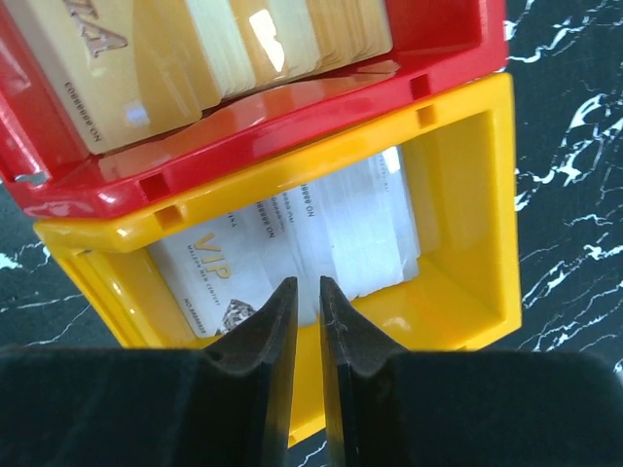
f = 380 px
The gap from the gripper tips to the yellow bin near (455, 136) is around 8.7 cm.
